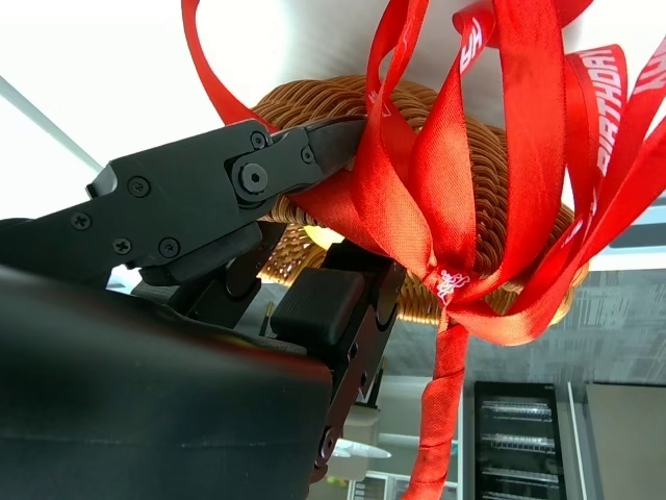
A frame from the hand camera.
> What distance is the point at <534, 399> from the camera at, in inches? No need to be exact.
It's roughly 119 in from the lens.
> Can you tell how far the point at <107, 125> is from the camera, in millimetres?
The camera is 284 mm from the point at <107, 125>.
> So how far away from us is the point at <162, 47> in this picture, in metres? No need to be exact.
Looks like 0.23 m.
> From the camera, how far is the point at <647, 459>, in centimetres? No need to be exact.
259 cm from the camera.
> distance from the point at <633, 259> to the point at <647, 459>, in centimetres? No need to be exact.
Approximately 314 cm.
